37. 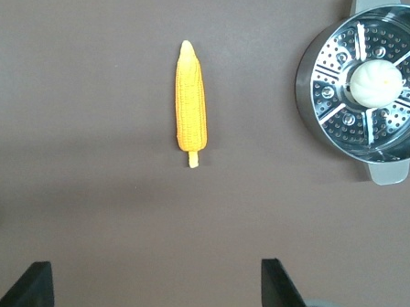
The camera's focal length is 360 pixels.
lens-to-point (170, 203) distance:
63.4 cm
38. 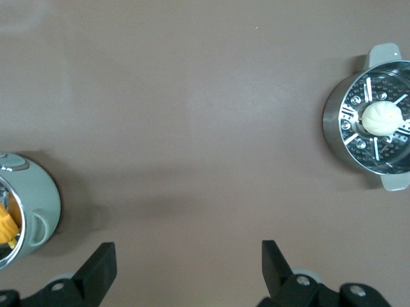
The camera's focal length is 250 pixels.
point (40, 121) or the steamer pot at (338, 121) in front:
The steamer pot at (338, 121)
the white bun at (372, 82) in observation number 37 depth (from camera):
56.8 cm
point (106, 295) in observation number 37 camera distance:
66.3 cm
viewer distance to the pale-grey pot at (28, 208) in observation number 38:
49.0 cm
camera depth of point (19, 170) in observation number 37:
61.0 cm
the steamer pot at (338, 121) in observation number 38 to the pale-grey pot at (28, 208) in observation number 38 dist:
65.2 cm
